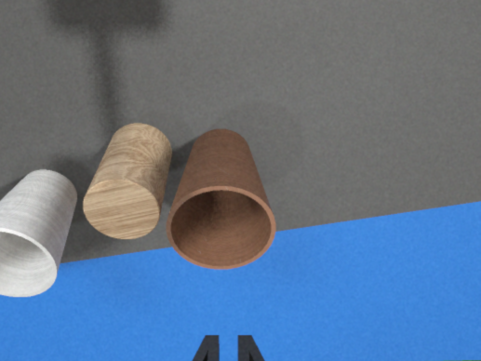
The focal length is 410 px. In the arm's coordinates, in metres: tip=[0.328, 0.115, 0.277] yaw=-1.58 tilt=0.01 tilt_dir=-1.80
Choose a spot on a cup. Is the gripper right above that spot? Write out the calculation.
Cup: pixel (220, 214)
Spot straight below the gripper: (223, 81)
Error right in the picture ~ -0.003 m
Error up in the picture ~ -0.092 m
Picture right, in the arm's axes = (cos(yaw), sin(yaw)) = (cos(-1.58), sin(-1.58)) = (-0.009, -1.000)
Picture up, in the arm's axes = (-sin(yaw), cos(yaw)) = (1.000, -0.009)
Move = error right * picture right + error up * picture up = -0.003 * (-0.009, -1.000) + (-0.092) * (1.000, -0.009) = (-0.092, 0.004) m
Target = tip + move = (0.328, 0.115) + (-0.092, 0.004) = (0.236, 0.119) m
Distance to move = sqrt((-0.092)**2 + 0.004**2) = 0.092 m
Lined up (within 0.02 m)? 0.092 >= 0.02, so no
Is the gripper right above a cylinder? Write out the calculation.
Cylinder: pixel (129, 183)
Spot straight below the gripper: (223, 81)
Error right in the picture ~ -0.061 m
Error up in the picture ~ -0.038 m
Picture right, in the arm's axes = (cos(yaw), sin(yaw)) = (cos(-1.58), sin(-1.58)) = (-0.009, -1.000)
Picture up, in the arm's axes = (-sin(yaw), cos(yaw)) = (1.000, -0.009)
Move = error right * picture right + error up * picture up = -0.061 * (-0.009, -1.000) + (-0.038) * (1.000, -0.009) = (-0.037, 0.061) m
Target = tip + move = (0.328, 0.115) + (-0.037, 0.061) = (0.291, 0.176) m
Distance to move = sqrt((-0.037)**2 + 0.061**2) = 0.071 m
Lined up (within 0.02 m)? 0.071 >= 0.02, so no
